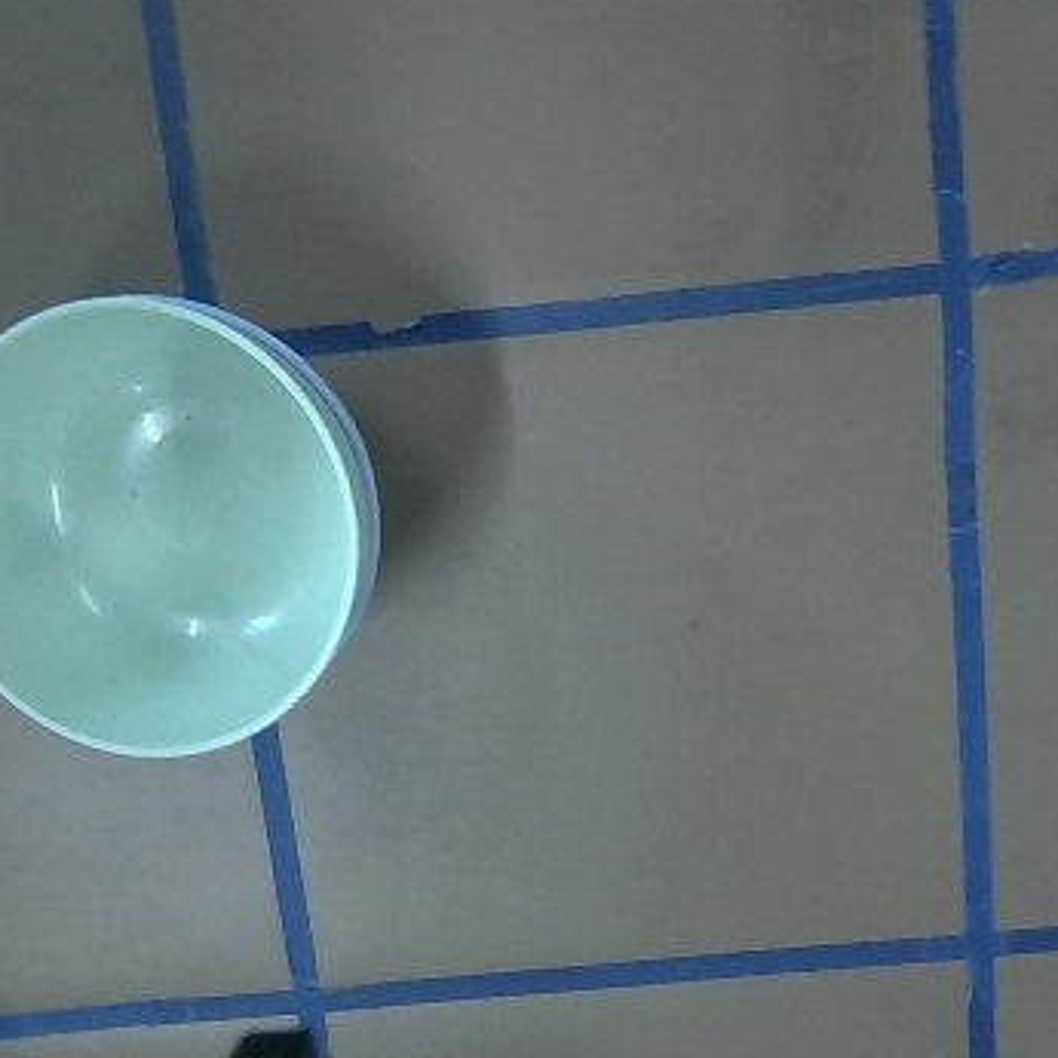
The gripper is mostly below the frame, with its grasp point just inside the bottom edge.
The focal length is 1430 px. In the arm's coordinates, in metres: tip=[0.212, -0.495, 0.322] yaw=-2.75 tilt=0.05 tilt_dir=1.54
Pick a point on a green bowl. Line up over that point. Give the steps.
Green bowl: pixel (145, 529)
Where the gripper would land: (694, 563)
Error right in the image ≈ -0.182 m
Error up in the image ≈ 0.018 m
Image right, in the arm's axes = (cos(yaw), sin(yaw)) = (cos(-2.75), sin(-2.75)) = (-0.924, -0.382)
Image up, in the arm's axes = (-sin(yaw), cos(yaw)) = (0.382, -0.924)
Move = error right × image right + error up × image up = -0.182 × (-0.924, -0.382) + 0.018 × (0.382, -0.924) = (0.175, 0.053) m
New position = tip + move = (0.212, -0.495) + (0.175, 0.053) = (0.387, -0.442) m
Distance to move = √(0.175² + 0.053²) = 0.183 m
Lined up before moving (within 0.02 m)? 0.183 ≥ 0.02, so no
